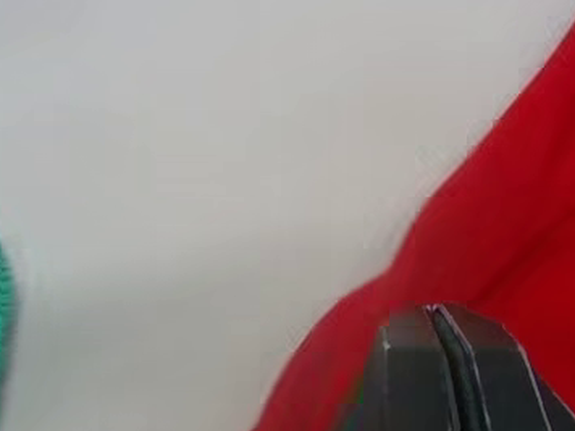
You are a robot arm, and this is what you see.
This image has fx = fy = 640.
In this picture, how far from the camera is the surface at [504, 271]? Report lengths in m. 0.114 m
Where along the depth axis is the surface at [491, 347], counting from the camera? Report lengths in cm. 6.9 cm
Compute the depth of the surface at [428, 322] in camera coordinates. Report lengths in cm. 8.0 cm
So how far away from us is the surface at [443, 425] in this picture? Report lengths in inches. 2.4 in
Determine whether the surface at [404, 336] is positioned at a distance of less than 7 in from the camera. yes
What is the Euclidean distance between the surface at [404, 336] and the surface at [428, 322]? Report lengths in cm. 0.8 cm
